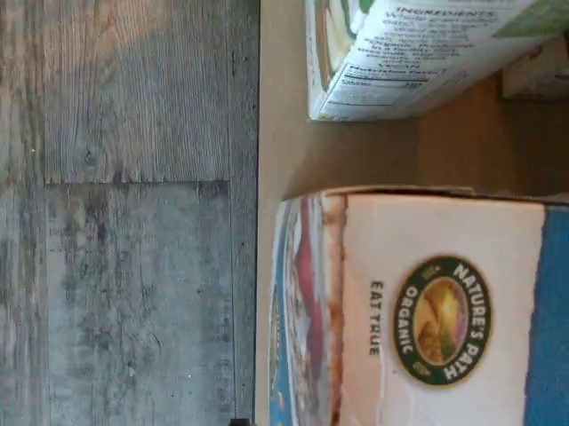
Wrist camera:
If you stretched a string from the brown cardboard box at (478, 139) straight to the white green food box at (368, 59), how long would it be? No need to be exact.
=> 159 millimeters
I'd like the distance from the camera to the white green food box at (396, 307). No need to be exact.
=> 113 millimeters
